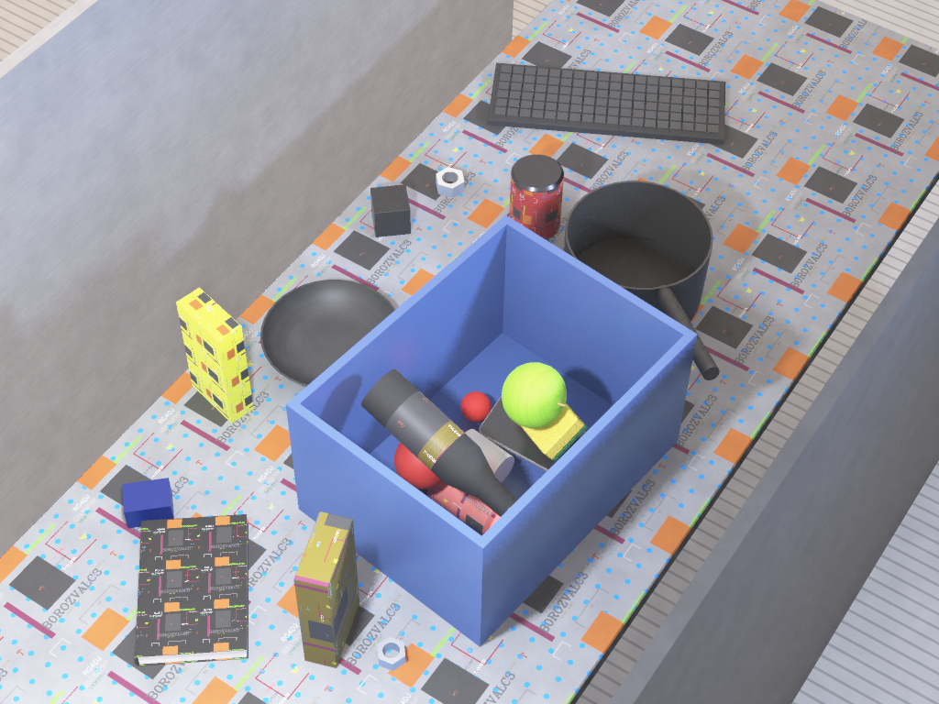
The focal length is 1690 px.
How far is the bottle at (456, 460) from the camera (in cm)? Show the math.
True size ≈ 21.4 cm
Opposite edges: (374, 384), (508, 508)
Size in the image = √((508 − 374)² + (508 − 384)²) = 183 px
Distance = focal length × true size / size in the image = 1690 × 21.4 / 183 = 197.6 cm
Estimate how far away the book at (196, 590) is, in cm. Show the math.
True size ≈ 13.1 cm
Opposite edges: (138, 590), (248, 590)
Size in the image = 248 − 138 = 110 px
Distance = focal length × true size / size in the image = 1690 × 13.1 / 110 = 201.3 cm
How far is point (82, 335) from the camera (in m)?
2.45
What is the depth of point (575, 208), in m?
2.31
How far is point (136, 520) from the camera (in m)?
2.10
